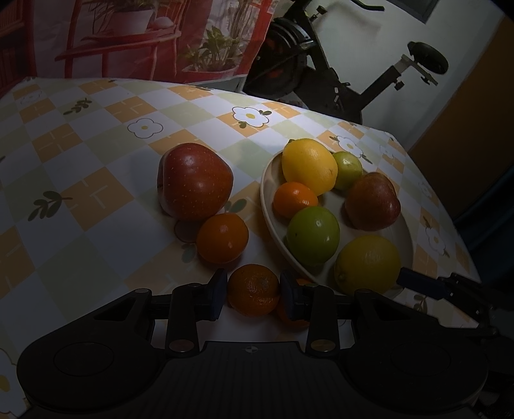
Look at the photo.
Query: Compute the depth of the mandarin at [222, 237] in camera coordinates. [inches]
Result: It's about 7 inches away.
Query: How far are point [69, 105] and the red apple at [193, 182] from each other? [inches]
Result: Close to 10 inches.
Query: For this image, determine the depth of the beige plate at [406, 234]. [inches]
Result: The depth is 10 inches.
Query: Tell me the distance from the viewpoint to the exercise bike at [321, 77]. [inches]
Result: Close to 40 inches.
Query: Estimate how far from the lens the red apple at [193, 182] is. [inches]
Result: Depth: 6 inches.
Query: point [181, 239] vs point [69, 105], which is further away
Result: Point [69, 105], I'd say.
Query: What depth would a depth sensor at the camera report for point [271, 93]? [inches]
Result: I'd say 48 inches.
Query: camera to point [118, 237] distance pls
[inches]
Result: Point [118, 237] sits about 7 inches away.
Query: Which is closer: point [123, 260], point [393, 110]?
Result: That would be point [123, 260].
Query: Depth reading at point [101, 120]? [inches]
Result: I'd say 9 inches.
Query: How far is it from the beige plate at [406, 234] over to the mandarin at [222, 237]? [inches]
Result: Straight line: 9 inches.
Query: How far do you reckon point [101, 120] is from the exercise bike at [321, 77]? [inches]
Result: About 44 inches, straight-line.
